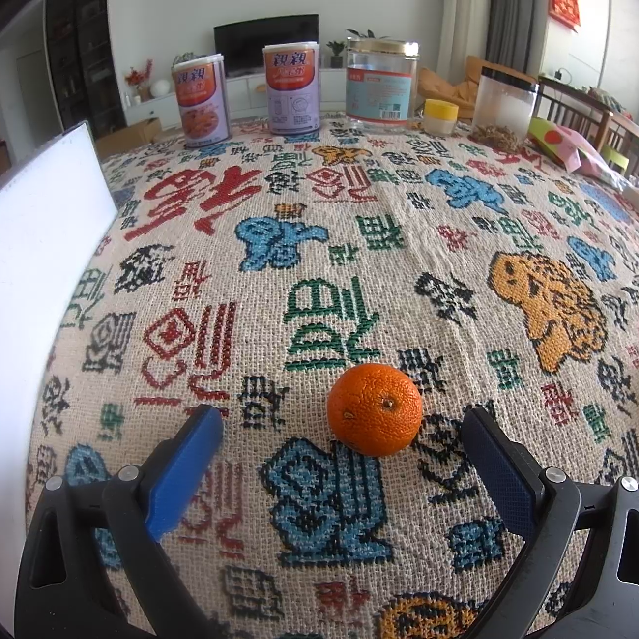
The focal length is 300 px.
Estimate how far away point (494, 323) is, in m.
0.142
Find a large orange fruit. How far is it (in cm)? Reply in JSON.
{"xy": [374, 404], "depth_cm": 9.3}
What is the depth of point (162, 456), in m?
0.072
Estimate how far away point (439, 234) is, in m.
0.186
